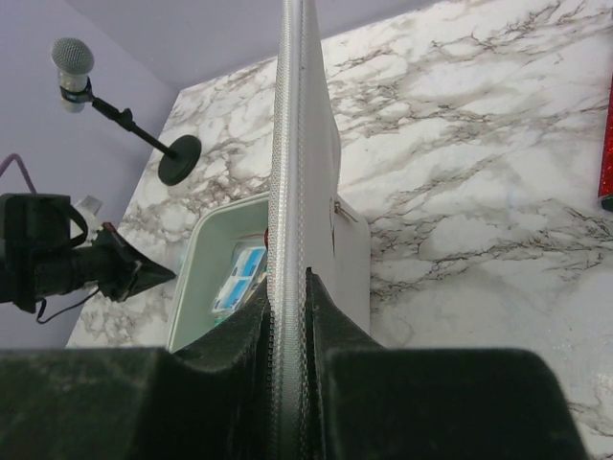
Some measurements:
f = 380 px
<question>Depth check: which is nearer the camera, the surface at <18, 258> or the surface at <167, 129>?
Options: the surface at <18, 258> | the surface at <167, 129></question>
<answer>the surface at <18, 258></answer>
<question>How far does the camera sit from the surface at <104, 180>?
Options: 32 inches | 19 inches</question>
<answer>32 inches</answer>
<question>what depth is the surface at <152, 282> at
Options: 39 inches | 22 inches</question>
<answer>22 inches</answer>
